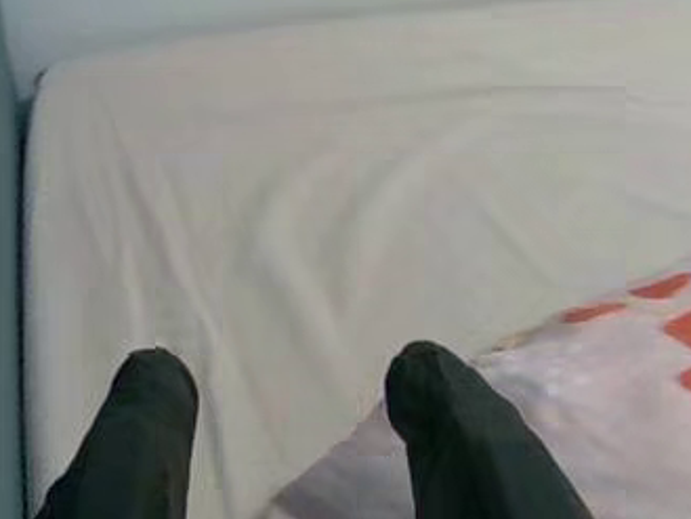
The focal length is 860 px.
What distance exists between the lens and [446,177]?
30.30 inches

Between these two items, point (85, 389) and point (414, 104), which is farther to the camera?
point (414, 104)

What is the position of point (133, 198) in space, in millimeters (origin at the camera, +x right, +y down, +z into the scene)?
(-187, -54, 739)

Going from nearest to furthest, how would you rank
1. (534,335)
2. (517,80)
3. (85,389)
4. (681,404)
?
(681,404), (534,335), (85,389), (517,80)

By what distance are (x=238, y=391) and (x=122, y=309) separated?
12.4 cm

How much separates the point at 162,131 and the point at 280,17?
0.235 m

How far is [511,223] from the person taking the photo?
72.0 cm

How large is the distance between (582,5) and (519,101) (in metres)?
0.220

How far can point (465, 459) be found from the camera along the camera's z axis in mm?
85

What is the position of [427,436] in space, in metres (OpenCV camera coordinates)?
(0.009, 0.019, 0.096)

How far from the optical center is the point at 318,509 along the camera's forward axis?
0.421 m

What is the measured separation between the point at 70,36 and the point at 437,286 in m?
0.514

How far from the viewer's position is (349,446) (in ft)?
1.396

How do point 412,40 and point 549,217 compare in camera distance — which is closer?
point 549,217

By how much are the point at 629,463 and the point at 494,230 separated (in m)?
0.364

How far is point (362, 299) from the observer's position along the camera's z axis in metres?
0.648

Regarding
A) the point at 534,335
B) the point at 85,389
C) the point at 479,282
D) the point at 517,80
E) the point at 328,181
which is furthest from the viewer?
the point at 517,80

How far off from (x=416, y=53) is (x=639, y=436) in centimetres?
61.7

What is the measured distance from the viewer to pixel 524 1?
1.036 meters

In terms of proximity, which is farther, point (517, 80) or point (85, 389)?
point (517, 80)

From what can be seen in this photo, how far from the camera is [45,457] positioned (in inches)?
20.84

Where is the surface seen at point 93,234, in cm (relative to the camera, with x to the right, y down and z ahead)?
(-21.3, -2.1, 70.3)

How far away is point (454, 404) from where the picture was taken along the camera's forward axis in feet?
0.301
